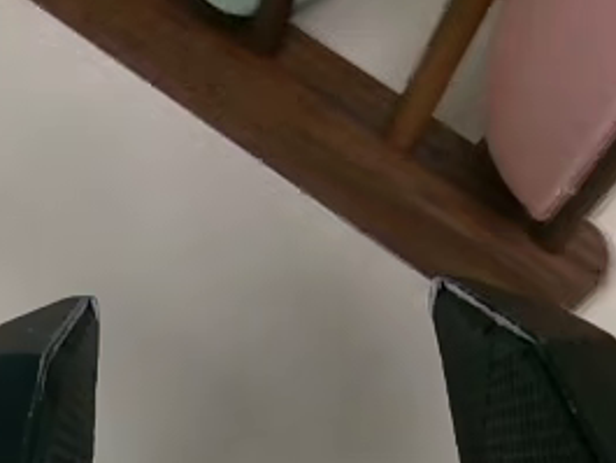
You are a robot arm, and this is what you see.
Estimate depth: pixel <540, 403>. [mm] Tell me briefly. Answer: Somewhere near 76 mm.
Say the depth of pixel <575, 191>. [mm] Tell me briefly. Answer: Around 177 mm.
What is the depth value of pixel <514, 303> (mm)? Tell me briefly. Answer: Roughly 92 mm from the viewpoint.
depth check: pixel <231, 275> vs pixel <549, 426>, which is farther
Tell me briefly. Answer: Pixel <231, 275> sits farther back.
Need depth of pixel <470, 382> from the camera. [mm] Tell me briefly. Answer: Looks like 93 mm.
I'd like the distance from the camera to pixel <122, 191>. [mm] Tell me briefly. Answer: I'd say 200 mm.
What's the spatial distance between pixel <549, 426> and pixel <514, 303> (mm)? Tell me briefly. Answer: I'd say 19 mm.
